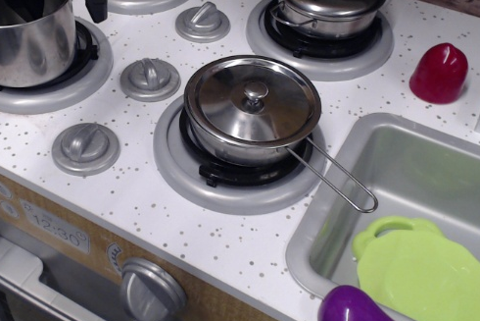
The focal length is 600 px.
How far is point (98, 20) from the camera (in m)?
0.484
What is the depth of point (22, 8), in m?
0.468
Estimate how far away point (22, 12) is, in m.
0.474
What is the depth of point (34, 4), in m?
0.485
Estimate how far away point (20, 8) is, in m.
0.468
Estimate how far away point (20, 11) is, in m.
0.472
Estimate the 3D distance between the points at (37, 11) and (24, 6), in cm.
2.8
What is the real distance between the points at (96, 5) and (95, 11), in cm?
1.0
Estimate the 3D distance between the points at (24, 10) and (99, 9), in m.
0.060
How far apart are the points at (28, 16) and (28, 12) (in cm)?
0.7
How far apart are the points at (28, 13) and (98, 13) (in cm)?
5.6
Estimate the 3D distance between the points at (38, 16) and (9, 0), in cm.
4.0
